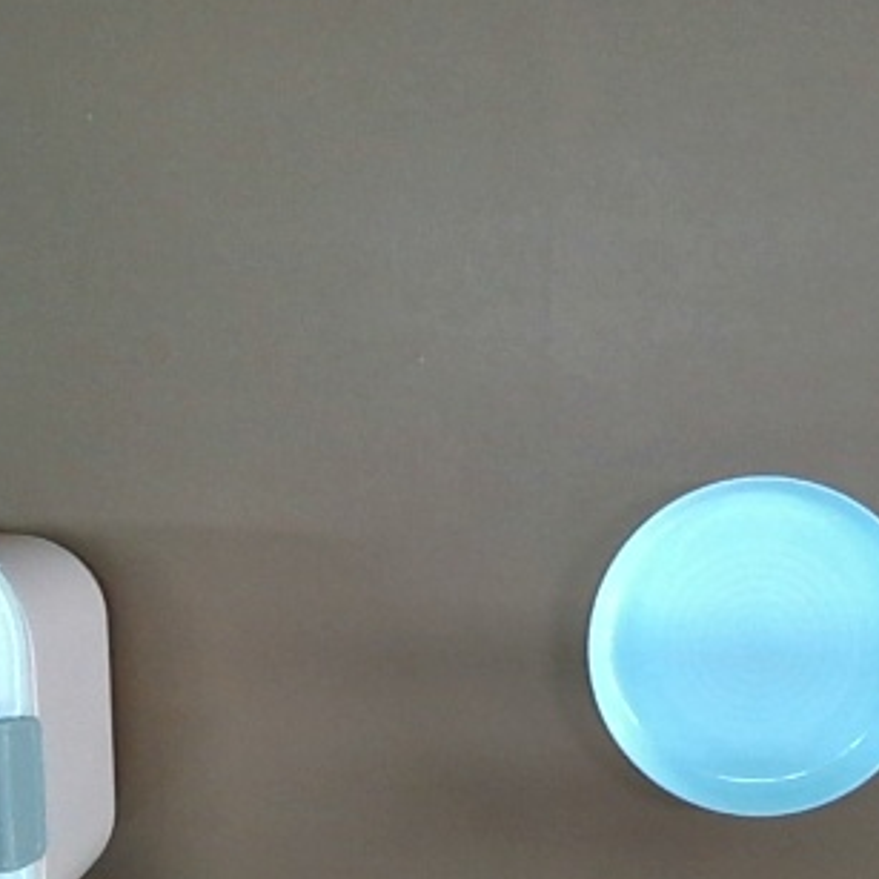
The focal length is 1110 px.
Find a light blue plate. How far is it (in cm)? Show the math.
Pixel: (763, 614)
Opposite edges: (761, 479), (761, 814)
Apparent size = 814 - 479 = 335 px
Real size ≈ 18.4 cm
Distance from the camera = focal length · real size / apparent size = 1110 · 18.4 / 335 = 61.0 cm
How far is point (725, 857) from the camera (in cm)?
62.9
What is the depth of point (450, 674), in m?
0.615
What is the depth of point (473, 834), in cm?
62.9
